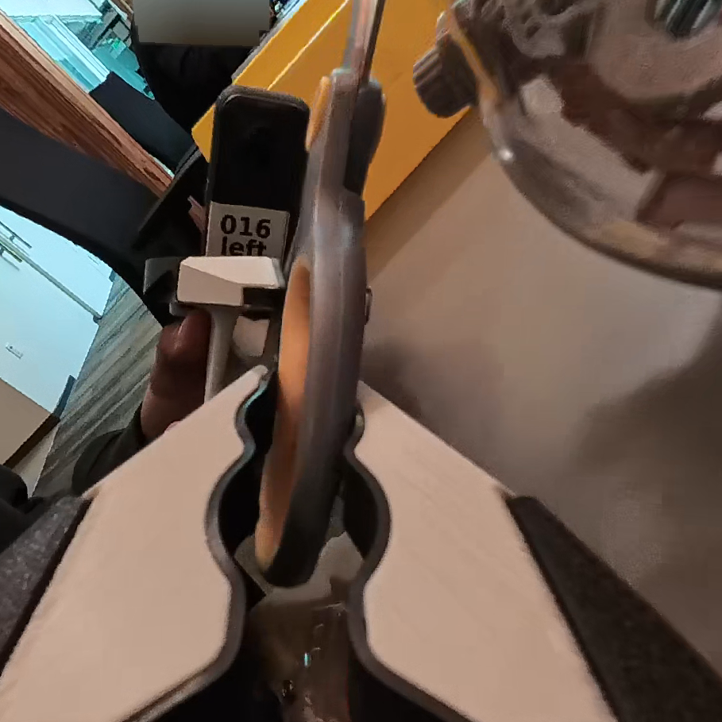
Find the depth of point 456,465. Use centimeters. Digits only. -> 10.3
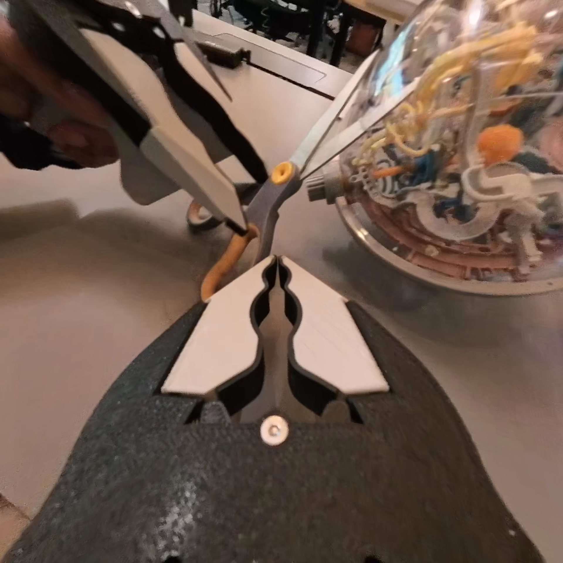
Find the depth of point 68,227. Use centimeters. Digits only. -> 19.8
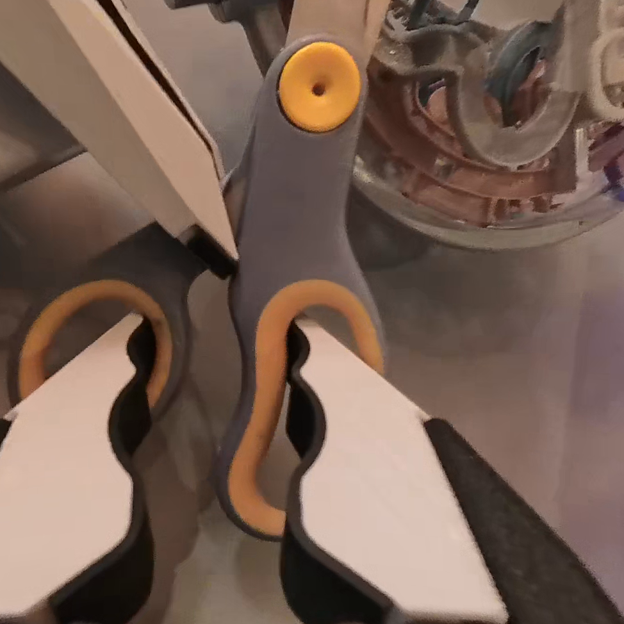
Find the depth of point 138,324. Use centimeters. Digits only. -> 11.6
